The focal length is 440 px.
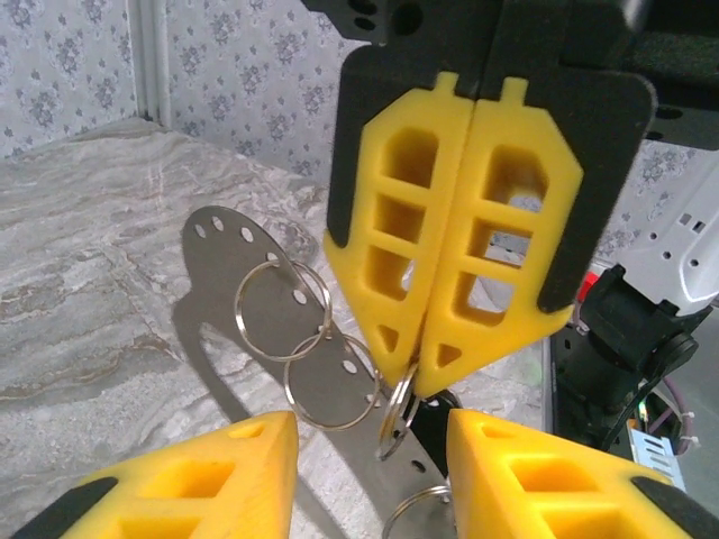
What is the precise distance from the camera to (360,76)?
8.0 cm

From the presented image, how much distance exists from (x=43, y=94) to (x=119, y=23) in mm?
178

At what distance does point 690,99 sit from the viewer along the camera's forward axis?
96mm

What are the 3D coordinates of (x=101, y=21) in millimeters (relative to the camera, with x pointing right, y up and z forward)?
(-403, 380, 667)

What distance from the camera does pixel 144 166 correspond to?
0.627m

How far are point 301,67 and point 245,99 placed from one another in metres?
0.124

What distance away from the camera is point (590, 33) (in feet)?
0.210

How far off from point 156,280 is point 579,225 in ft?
1.495

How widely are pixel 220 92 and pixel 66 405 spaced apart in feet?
1.986

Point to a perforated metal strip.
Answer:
(225,241)

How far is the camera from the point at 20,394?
327mm

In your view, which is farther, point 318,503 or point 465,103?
point 318,503

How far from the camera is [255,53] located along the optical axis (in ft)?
2.341

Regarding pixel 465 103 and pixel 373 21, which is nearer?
pixel 465 103

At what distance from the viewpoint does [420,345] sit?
96mm

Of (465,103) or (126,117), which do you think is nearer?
(465,103)

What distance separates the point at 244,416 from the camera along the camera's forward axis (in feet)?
1.161

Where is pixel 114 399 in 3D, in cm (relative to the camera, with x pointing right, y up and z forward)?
(-19.6, -10.1, 34.0)
